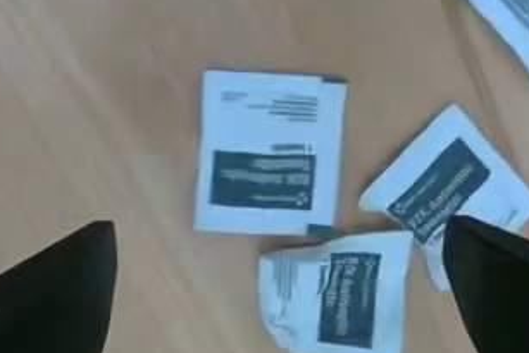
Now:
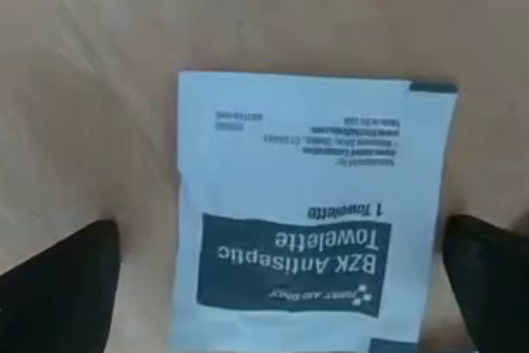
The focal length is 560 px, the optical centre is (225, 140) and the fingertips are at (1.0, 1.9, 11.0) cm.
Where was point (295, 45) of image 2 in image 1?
[263, 57]
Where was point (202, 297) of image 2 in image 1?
[212, 199]
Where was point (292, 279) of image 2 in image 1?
[262, 188]
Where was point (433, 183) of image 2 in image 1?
[337, 132]
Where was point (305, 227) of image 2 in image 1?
[270, 156]
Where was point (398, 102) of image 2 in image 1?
[317, 88]
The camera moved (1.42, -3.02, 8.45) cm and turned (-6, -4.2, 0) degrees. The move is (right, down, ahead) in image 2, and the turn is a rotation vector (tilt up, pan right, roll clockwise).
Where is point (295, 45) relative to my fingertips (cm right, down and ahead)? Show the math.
Match in image 1: (263, 57)
Lens distortion: small
Without the rotation = (263, 57) rotated by (6, 4.2, 0) degrees = (306, -5)
Disparity in y = -5 − 45 = -50 px
Pixels from centre = -5 − 140 = -145 px
Depth = (focal length × move down − pixels from centre × move ahead) ÷ disparity = (560 × (-3.02) − (-145) × 8.45) ÷ (-50) = (-1691.2 − (-1225.25)) ÷ (-50) = -465.95 ÷ (-50) = 9.3 cm
Right of the camera = (x − centre x) × depth ÷ focal length = (295 − 225) × 9.3 ÷ 560 = 1.2 cm
Down from the camera = (y − centre y) × depth ÷ focal length = (45 − 140) × 9.3 ÷ 560 = -1.6 cm
From the fingertips = (right, down, depth) − fingertips = (1.2, -1.6, 9.3) − (1.0, 1.9, 11.0) = (0.2, -3.5, -1.7) cm
Between the fingers? no
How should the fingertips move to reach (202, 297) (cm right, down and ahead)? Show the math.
Match in image 1: (212, 199)
Lens distortion: small
Without the rotation = (212, 199) rotated by (6, 4.2, 0) degrees = (253, 140)
Disparity in y = 140 − 297 = -157 px
Pixels from centre = 140 − 140 = 0 px
Depth = (focal length × move down − pixels from centre × move ahead) ÷ disparity = (560 × (-3.02) − 0 × 8.45) ÷ (-157) = (-1691.2 − 0) ÷ (-157) = -1691.2 ÷ (-157) = 10.8 cm
Right of the camera = (x − centre x) × depth ÷ focal length = (202 − 225) × 10.8 ÷ 560 = -0.4 cm
Down from the camera = (y − centre y) × depth ÷ focal length = (297 − 140) × 10.8 ÷ 560 = 3.0 cm
From the fingertips = (right, down, depth) − fingertips = (-0.4, 3.0, 10.8) − (1.0, 1.9, 11.0) = (-1.4, 1.1, -0.2) cm
Between the fingers? maybe
